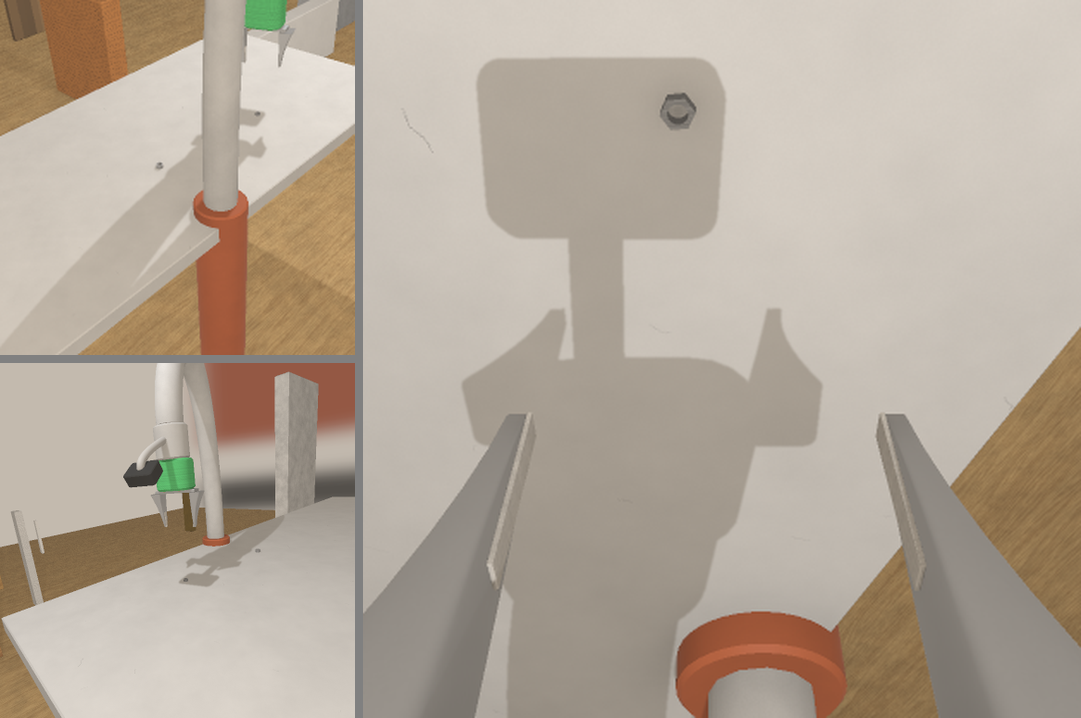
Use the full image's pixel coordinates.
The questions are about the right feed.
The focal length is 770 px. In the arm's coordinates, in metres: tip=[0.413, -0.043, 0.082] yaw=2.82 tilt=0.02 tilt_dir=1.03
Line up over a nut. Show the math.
Nut: pixel (676, 121)
Where the gripper would land: (706, 147)
Gap right in the picture: about -0.009 m
Gap up in the picture: about 0.009 m
Picture right, in the arm's axes = (cos(yaw), sin(yaw)) = (cos(2.82), sin(2.82)) = (-0.949, 0.316)
Picture up, in the arm's axes = (-sin(yaw), cos(yaw)) = (-0.316, -0.949)
Move = gap right * picture right + gap up * picture up = -0.009 * (-0.949, 0.316) + 0.009 * (-0.316, -0.949) = (0.006, -0.011) m
Target = tip + move = (0.413, -0.043) + (0.006, -0.011) = (0.419, -0.054) m
Length of the move = sqrt(0.006^2 + (-0.011)^2) = 0.013 m
Lined up before moving (within 0.02 m)? 0.013 < 0.02, so yes
